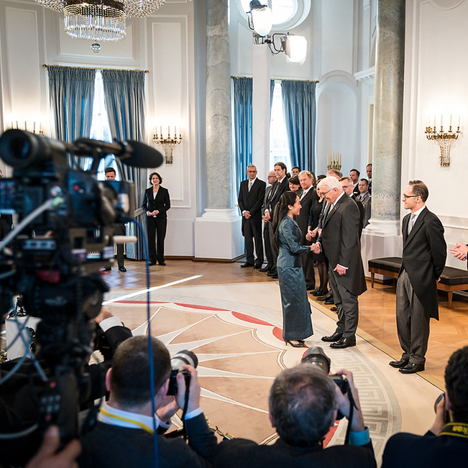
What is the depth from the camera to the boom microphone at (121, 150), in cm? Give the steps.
Edges: (68, 144), (162, 161)
True size across the line of sight: about 24.8 cm
Size in pixels = sqrt((162 - 68)^2 + (161 - 144)^2) = 96 px
Focal length: about 530 px
Distance from the camera = focal length * true size / size in pixels = 530 * 24.8 / 96 = 136.9 cm
